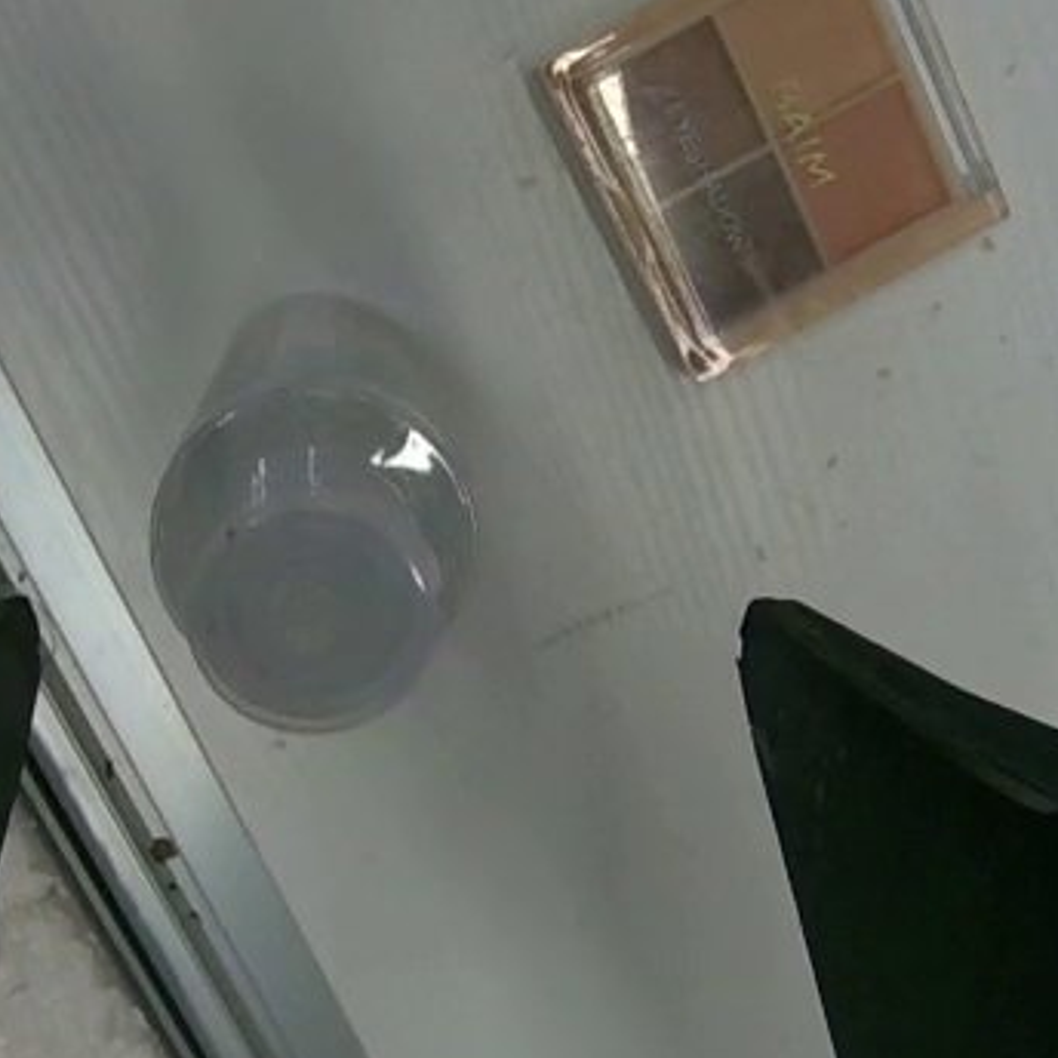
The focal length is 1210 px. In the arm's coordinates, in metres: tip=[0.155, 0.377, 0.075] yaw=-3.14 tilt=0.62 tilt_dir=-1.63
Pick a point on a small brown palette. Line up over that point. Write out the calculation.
Small brown palette: at (770, 127)
Where the gripper would land: (382, 632)
Error right in the picture ≈ 0.076 m
Error up in the picture ≈ 0.062 m
Picture right, in the arm's axes = (cos(yaw), sin(yaw)) = (cos(-3.14), sin(-3.14)) = (-1.000, -0.002)
Picture up, in the arm's axes = (-sin(yaw), cos(yaw)) = (0.002, -1.000)
Move = error right × picture right + error up × picture up = 0.076 × (-1.000, -0.002) + 0.062 × (0.002, -1.000) = (-0.076, -0.062) m
Target = tip + move = (0.155, 0.377) + (-0.076, -0.062) = (0.079, 0.315) m
Length of the move = √((-0.076)² + (-0.062)²) = 0.098 m
Lined up before the move (within 0.02 m)? 0.098 ≥ 0.02, so no
